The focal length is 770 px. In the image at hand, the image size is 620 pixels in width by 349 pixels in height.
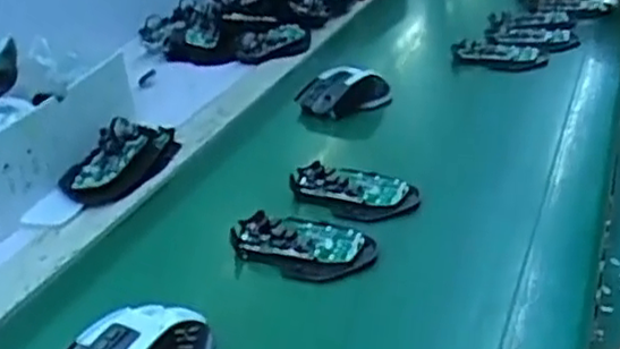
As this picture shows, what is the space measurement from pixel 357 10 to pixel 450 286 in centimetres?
73.7

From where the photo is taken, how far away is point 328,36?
111.3 centimetres

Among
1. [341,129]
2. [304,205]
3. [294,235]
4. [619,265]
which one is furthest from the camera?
[341,129]

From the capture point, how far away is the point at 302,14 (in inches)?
44.60

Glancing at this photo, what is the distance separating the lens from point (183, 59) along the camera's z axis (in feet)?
3.555

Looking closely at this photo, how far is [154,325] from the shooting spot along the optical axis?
48.3 centimetres

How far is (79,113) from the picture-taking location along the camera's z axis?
2.516 ft

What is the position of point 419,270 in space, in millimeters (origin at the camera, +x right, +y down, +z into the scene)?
(82, 72, 567)

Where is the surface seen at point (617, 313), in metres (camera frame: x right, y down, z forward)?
(0.204, 0.092, 0.496)

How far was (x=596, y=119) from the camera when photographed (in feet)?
2.476

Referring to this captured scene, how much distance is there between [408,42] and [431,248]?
0.595 m

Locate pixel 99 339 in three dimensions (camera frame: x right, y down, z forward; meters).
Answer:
(-0.129, 0.101, 0.475)

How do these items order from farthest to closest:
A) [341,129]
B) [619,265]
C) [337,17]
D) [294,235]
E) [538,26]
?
[337,17]
[538,26]
[341,129]
[294,235]
[619,265]

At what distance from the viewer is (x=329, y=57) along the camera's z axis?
105.5 cm

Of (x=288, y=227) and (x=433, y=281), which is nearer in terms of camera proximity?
(x=433, y=281)

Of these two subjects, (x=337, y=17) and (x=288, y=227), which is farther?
(x=337, y=17)

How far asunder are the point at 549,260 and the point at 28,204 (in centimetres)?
45.2

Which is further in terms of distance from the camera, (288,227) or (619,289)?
(288,227)

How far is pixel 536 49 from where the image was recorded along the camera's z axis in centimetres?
92.0

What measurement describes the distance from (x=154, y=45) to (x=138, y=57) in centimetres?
3.0

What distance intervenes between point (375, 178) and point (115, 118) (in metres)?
0.278

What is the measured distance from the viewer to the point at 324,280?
563mm

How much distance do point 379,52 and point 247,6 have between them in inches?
8.08
